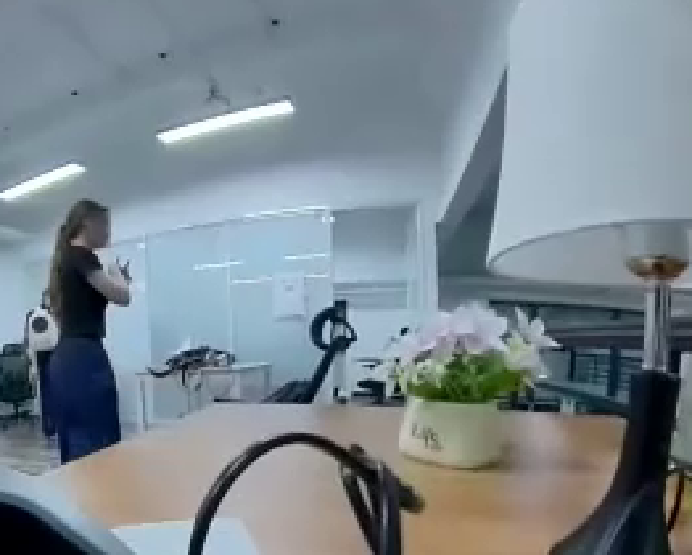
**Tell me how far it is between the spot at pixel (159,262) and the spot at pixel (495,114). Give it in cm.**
roughly 369.8 centimeters

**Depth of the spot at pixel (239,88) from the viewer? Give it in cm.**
Roughly 415.1 centimeters.

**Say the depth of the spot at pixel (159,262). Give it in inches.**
About 178.8 inches from the camera.

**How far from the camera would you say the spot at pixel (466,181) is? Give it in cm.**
Close to 351.8 centimeters.

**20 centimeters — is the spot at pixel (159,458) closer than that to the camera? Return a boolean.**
false

